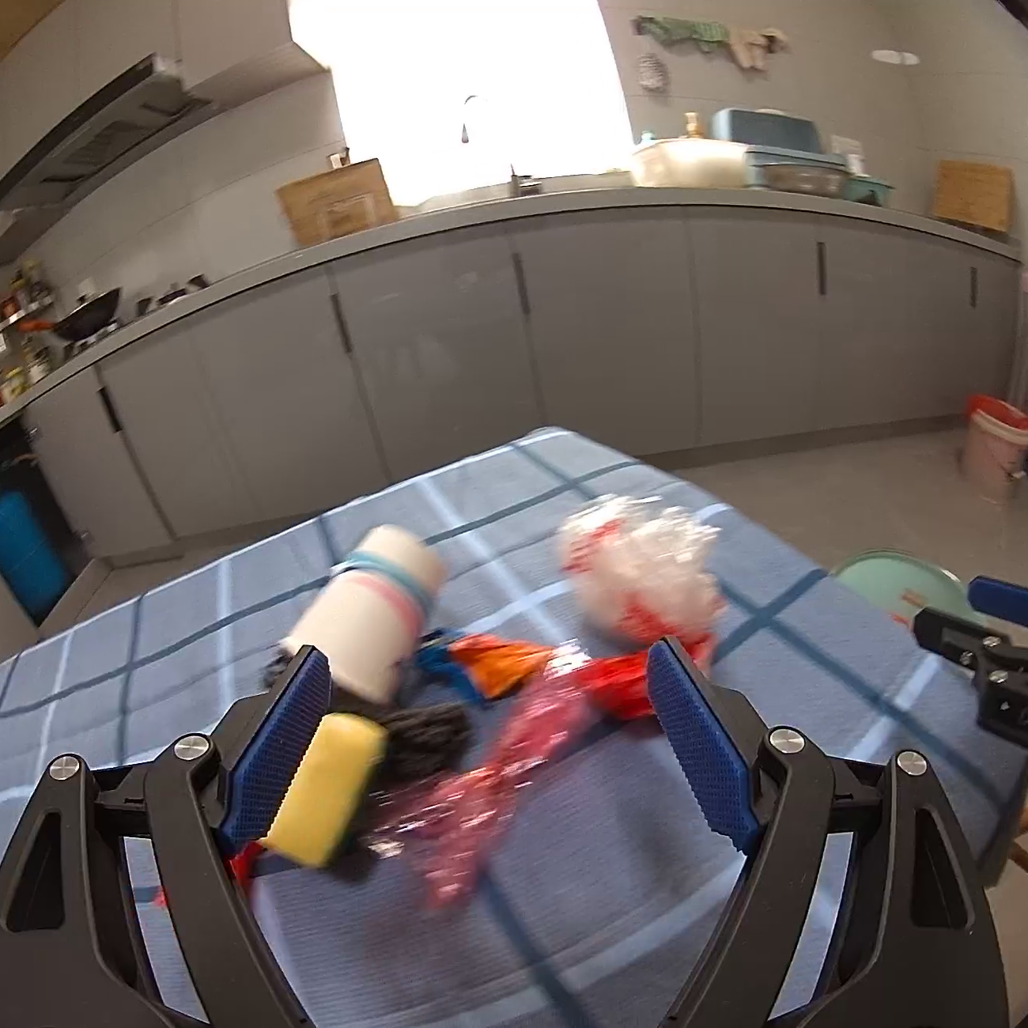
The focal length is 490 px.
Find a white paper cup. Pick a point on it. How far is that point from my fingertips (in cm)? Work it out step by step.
Where the fingertips would meet: pixel (482, 647), depth ≈ 13.1 cm
White paper cup: pixel (376, 613), depth ≈ 24.2 cm
Forward = object depth - fingertip depth = 24.2 - 13.1 = 11.1 cm
Right of the fingertips ≈ -5.4 cm
Down from the fingertips ≈ 1.3 cm
Straight-line distance = sqrt(forward^2 + right^2 + down^2) = sqrt(11.1^2 + (-5.4)^2 + 1.3^2) = 12.4 cm
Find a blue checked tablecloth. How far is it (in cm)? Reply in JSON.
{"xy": [568, 908], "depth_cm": 15.3}
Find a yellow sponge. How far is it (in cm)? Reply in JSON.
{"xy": [326, 787], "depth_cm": 17.1}
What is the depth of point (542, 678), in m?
0.213
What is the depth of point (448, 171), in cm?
129.7
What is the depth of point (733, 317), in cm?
104.6
